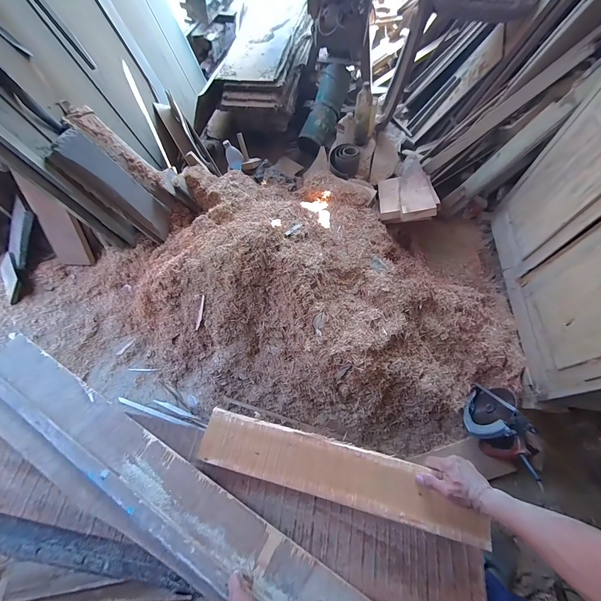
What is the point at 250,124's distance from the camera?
1.725 m

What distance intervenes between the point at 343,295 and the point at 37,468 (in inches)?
41.19

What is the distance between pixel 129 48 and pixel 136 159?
0.644 m

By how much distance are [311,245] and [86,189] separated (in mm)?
877

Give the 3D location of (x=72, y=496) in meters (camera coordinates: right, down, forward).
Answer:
(-0.540, 0.464, 0.641)

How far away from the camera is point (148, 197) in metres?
1.184

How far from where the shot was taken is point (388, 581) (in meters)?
0.562

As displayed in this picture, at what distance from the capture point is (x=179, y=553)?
559mm

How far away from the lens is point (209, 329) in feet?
3.647

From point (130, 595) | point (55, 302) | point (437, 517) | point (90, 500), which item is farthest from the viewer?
point (55, 302)

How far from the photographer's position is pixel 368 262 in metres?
1.176

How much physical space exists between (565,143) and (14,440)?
2.025 m

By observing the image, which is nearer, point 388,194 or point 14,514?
point 14,514

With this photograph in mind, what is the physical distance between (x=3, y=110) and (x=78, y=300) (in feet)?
2.818

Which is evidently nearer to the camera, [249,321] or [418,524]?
[418,524]

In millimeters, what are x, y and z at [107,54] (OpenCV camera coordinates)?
(-834, -1063, 1169)

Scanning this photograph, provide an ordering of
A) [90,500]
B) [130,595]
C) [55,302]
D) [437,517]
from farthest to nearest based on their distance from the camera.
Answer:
[55,302]
[130,595]
[90,500]
[437,517]

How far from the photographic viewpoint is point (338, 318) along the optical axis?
106.0cm

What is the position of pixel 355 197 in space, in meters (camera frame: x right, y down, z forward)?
(0.270, -0.507, 1.331)

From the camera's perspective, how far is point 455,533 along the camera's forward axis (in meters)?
0.541

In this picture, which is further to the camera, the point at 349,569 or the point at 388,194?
the point at 388,194

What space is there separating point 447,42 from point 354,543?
293.1 cm

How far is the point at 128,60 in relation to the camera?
1285mm
